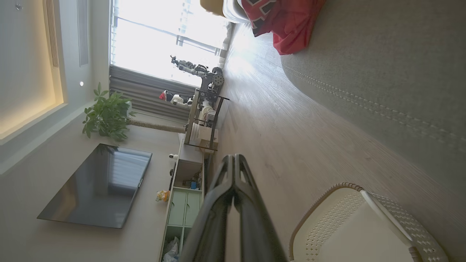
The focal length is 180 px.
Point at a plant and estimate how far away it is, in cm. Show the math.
Pixel: (107, 116)
Edges: (88, 107), (127, 126)
Size in pixels = √((127 - 88)² + (126 - 107)²) = 43 px
Actual size ≈ 81.0 cm
Depth = focal length · actual size / size in pixels = 180 · 81.0 / 43 = 339.1 cm
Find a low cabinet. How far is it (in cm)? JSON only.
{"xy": [185, 203], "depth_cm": 185.4}
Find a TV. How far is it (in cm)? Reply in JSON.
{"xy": [98, 185], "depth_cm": 215.1}
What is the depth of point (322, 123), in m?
0.693
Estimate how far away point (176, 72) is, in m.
3.784
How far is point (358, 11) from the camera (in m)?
0.191
